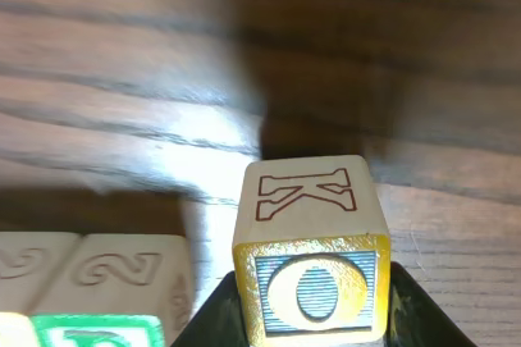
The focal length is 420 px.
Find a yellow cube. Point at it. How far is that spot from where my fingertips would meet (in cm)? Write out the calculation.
Where the fingertips would meet: at (303, 301), depth ≈ 9.5 cm
Yellow cube: at (312, 241), depth ≈ 8.1 cm
Ahead = object depth - fingertip depth = 8.1 - 9.5 = -1.4 cm
Right of the fingertips ≈ 0.2 cm
Down from the fingertips ≈ -1.7 cm
Straight-line distance = √(ahead² + right² + down²) = √((-1.4)² + 0.2² + (-1.7)²) = 2.2 cm
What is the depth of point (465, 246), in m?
0.127
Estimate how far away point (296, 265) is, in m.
0.082
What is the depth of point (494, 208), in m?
0.121
